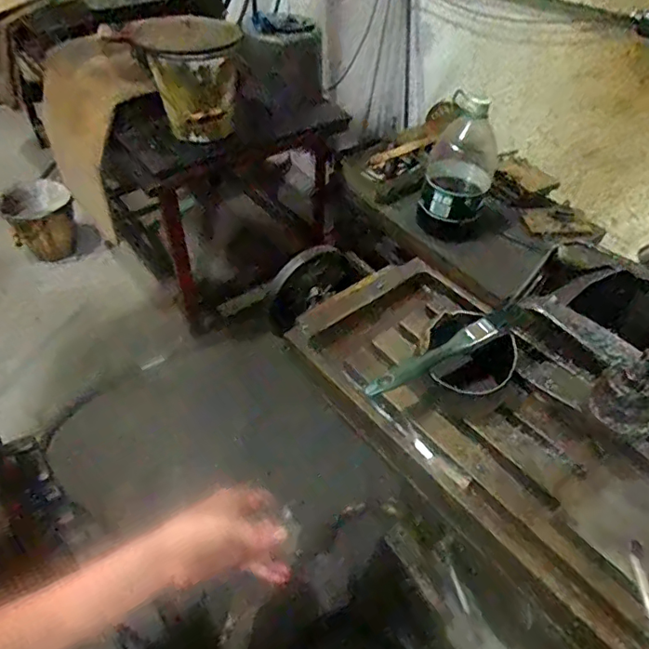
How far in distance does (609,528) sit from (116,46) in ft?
5.944

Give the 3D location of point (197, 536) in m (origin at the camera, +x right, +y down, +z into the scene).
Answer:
(-0.106, 0.178, 0.438)

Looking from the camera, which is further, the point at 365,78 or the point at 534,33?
the point at 365,78

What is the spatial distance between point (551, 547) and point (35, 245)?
193.0cm

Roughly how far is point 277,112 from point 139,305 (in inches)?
31.11

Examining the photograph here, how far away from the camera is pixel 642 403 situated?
19.07 inches

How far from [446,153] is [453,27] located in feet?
2.356

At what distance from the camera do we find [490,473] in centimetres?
53.0

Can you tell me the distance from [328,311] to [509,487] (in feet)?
0.979

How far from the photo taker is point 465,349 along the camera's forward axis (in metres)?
0.552

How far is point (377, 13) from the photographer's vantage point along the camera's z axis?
189.3cm

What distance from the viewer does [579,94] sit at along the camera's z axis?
5.197 ft

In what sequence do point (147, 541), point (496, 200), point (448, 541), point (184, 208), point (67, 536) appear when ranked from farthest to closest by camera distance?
point (184, 208) → point (496, 200) → point (67, 536) → point (448, 541) → point (147, 541)

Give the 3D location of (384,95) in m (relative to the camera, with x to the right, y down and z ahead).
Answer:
(0.242, -0.927, 2.116)

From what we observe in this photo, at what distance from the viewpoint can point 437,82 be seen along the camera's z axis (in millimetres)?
1996

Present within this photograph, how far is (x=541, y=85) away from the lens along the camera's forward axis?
65.07 inches

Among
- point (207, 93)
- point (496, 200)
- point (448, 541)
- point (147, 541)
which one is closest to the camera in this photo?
point (147, 541)

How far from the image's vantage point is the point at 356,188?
1.637 metres

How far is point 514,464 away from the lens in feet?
1.758

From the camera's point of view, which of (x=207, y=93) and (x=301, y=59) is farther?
(x=301, y=59)

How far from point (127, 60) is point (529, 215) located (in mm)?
1360

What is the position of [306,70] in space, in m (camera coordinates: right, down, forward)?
(-0.052, -0.726, 1.494)

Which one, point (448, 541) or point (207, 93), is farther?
point (207, 93)
